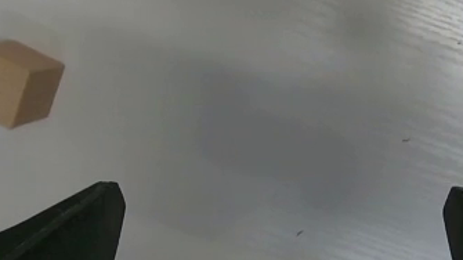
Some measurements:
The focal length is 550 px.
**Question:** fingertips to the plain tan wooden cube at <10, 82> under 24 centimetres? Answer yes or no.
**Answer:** Yes

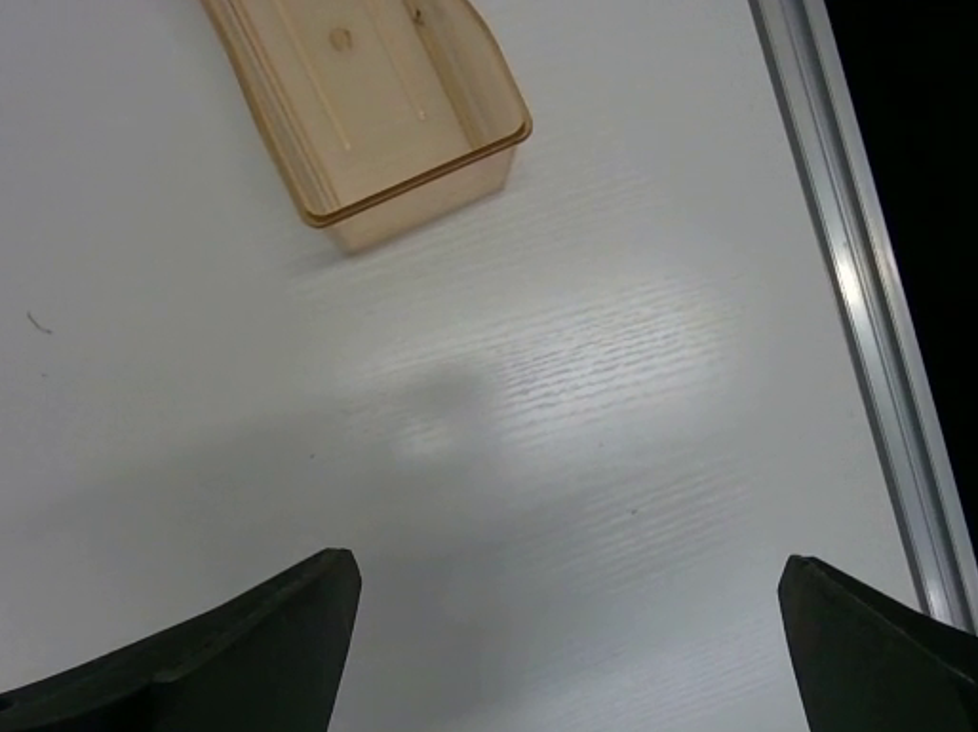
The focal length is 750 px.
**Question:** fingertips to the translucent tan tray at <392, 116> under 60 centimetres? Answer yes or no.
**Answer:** Yes

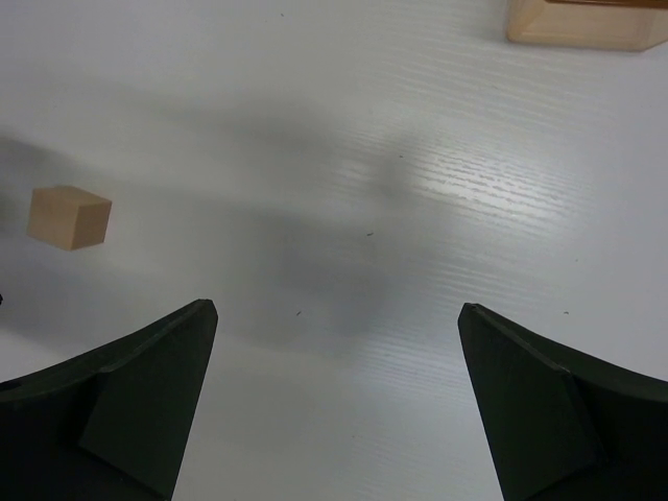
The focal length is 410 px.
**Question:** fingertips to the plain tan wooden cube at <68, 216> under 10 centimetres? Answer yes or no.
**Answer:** No

